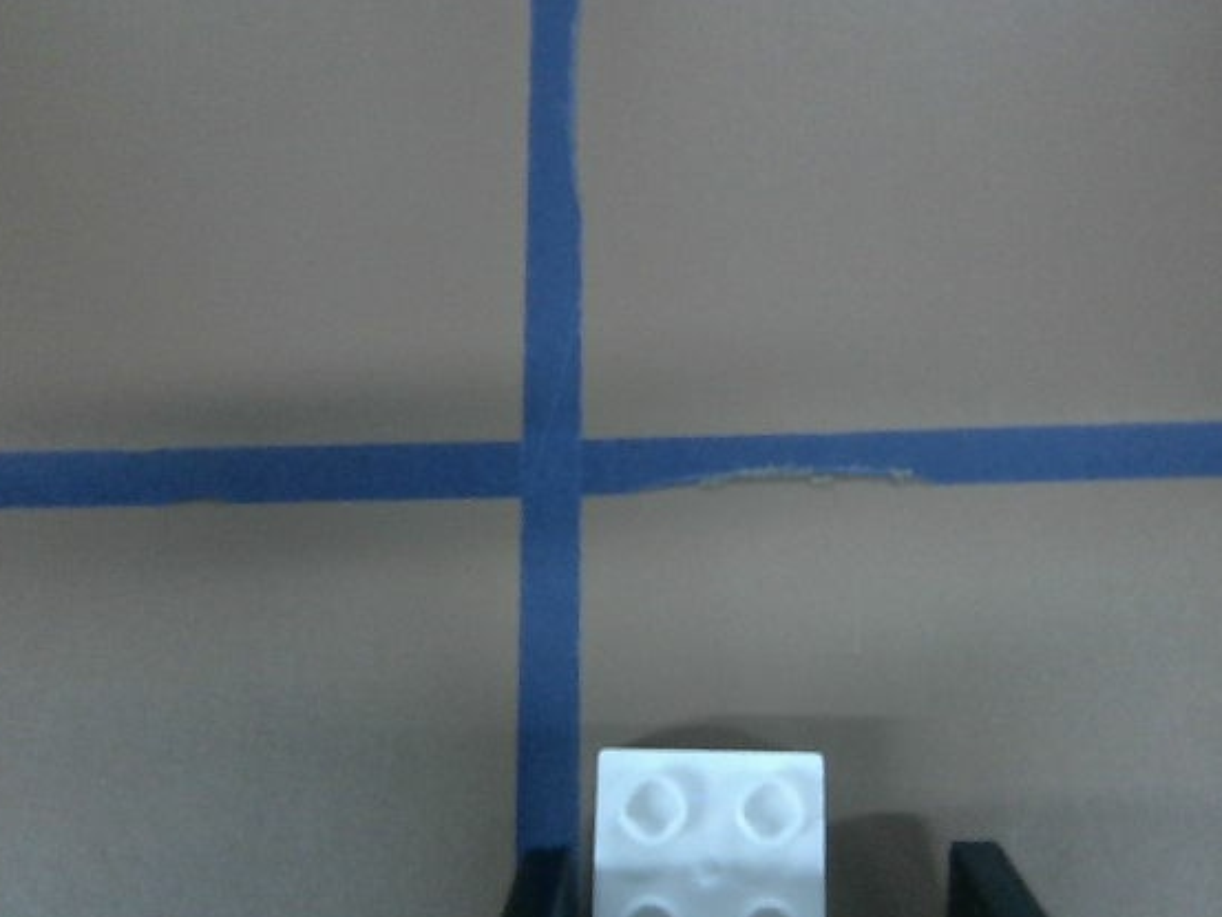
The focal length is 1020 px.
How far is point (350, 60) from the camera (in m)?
0.192
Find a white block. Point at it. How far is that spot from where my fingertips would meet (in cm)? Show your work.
Where the fingertips would meet: at (759, 897), depth: about 16.0 cm
White block: at (710, 836), depth: about 13.9 cm
Forward = object depth - fingertip depth = 13.9 - 16.0 = -2.1 cm
Right of the fingertips: about -0.8 cm
Down from the fingertips: about -1.6 cm
Total distance = sqrt(forward^2 + right^2 + down^2) = sqrt((-2.1)^2 + (-0.8)^2 + (-1.6)^2) = 2.8 cm
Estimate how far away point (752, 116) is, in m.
0.189
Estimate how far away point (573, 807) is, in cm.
16.1
